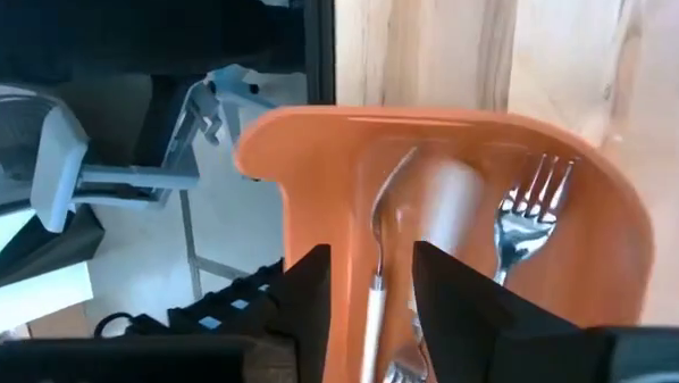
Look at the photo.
Is the white-handled utensil near [375, 322] more distant from the camera than 500mm?
(a) Yes
(b) No
(b)
Would you say point [68, 280] or point [241, 114] is farther from the camera?
(a) point [68, 280]
(b) point [241, 114]
(a)
Estimate, in the real 3D scene, the distance from the white-handled utensil near [375, 322] to point [111, 150].
(a) 449mm
(b) 1476mm
(c) 2675mm
(d) 814mm
(d)
I need to know which of point [111, 150] and point [537, 46] is farther from the camera.
(a) point [111, 150]
(b) point [537, 46]
(a)
Estimate how far from the lens point [571, 128] is.
(a) 336mm
(b) 1593mm
(c) 731mm
(d) 154mm
(d)
How far does the camera sit from point [215, 283]?
(a) 3722mm
(b) 1711mm
(b)
Guess how far point [470, 288] is from the lens.
(a) 75mm
(b) 46mm
(a)
